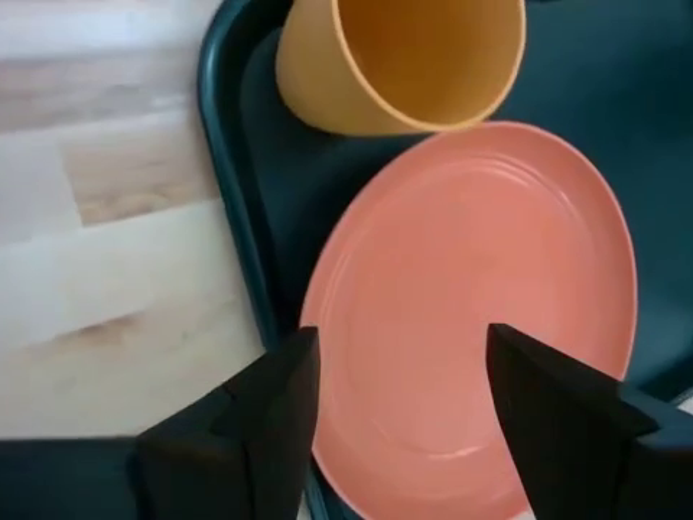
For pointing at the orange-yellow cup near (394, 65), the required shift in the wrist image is up.
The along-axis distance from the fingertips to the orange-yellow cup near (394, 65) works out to 14 centimetres.
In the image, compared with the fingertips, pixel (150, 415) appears lower.
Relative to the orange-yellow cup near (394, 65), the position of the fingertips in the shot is lower.
